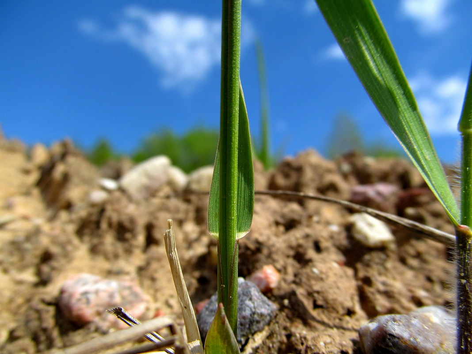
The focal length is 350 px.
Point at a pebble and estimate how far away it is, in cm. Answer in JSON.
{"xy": [99, 299], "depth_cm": 10.6}
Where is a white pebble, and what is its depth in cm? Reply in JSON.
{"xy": [370, 230], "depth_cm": 12.1}
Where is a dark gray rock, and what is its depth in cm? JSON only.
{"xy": [245, 310], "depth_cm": 8.2}
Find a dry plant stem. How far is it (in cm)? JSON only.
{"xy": [374, 213], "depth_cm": 8.4}
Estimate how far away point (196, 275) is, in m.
0.118
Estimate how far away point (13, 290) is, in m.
0.122
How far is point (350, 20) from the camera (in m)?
0.064
